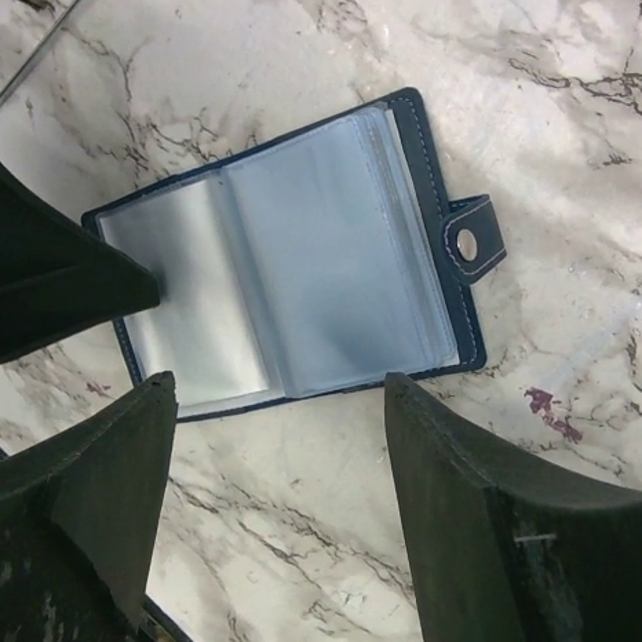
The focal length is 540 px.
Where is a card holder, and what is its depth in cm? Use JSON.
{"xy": [314, 262], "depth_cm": 21.6}
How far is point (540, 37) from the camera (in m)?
0.18
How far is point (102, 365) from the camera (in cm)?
26.3
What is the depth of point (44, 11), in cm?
23.9
